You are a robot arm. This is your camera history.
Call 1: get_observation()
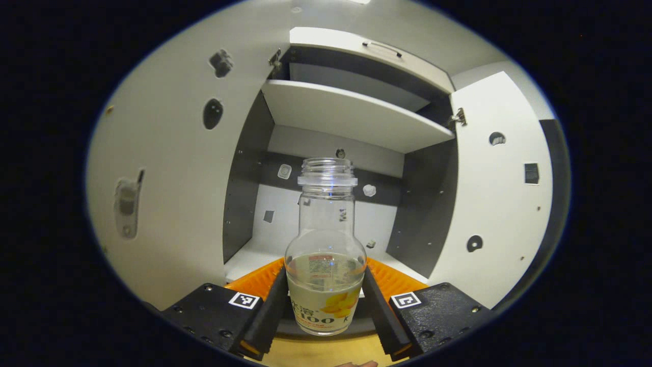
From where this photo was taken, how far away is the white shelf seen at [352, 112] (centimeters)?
33.2
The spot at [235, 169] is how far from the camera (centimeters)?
26.8
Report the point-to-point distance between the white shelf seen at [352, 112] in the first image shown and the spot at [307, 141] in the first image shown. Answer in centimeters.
20.5
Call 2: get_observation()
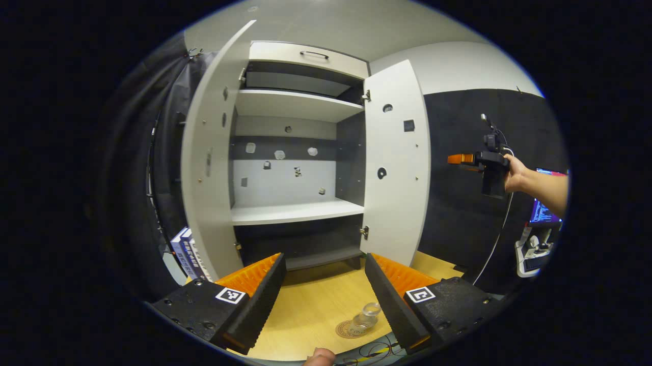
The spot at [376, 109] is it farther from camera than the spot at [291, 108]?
no
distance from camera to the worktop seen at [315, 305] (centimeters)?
39.4
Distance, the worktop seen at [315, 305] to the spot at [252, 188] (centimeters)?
56.9
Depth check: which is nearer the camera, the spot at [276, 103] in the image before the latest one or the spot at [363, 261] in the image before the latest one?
spot at [363, 261] in the image before the latest one
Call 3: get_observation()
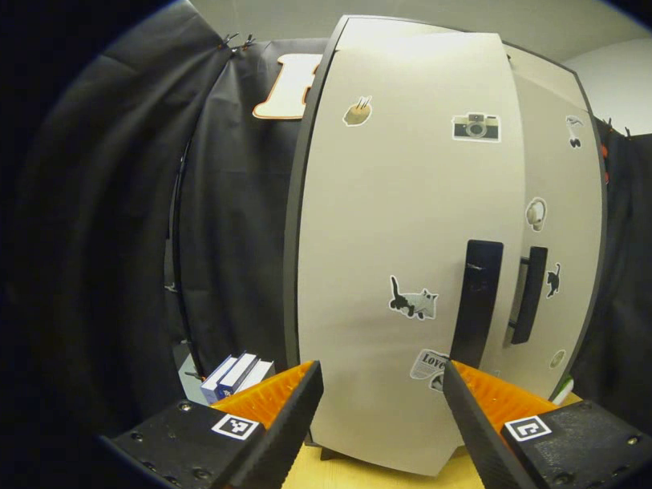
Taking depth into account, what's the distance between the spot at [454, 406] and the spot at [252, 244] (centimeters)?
64.4
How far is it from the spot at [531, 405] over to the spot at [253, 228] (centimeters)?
68.3
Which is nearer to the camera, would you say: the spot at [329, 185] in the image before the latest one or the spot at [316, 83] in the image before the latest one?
spot at [316, 83] in the image before the latest one
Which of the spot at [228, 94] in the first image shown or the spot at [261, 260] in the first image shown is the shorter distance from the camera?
spot at [228, 94] in the first image shown
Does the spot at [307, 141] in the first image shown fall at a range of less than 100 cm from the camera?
yes
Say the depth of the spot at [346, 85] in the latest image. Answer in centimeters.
27.8
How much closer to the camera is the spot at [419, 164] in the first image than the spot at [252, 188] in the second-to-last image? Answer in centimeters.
18.8
